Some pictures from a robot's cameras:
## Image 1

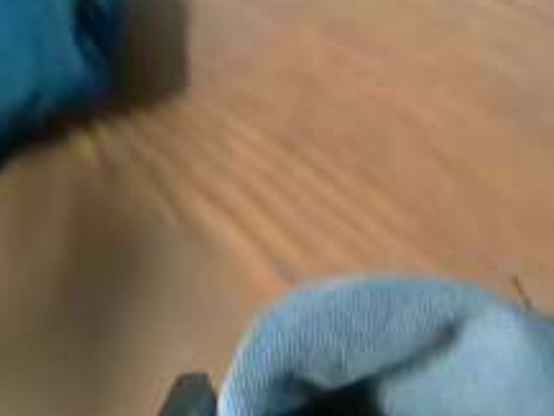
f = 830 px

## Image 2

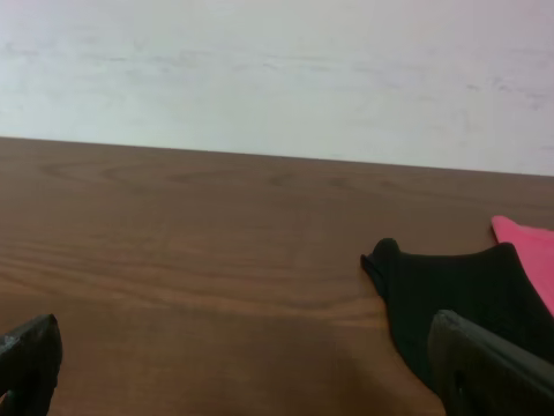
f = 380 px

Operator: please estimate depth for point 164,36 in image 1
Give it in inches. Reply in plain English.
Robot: Looks like 21.0 inches.
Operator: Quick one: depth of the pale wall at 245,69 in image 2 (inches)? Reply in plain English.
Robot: It's about 21.5 inches away.
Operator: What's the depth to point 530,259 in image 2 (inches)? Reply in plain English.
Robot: Estimated at 16.3 inches.
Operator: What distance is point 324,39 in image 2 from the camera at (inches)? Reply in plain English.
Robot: It's 20.9 inches away.
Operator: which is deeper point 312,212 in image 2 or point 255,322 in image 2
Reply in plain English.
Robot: That's point 312,212 in image 2.
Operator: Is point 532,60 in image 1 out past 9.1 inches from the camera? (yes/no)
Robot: Yes.
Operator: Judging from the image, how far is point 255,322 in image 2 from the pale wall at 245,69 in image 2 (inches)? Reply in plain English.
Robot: ~15.0 inches
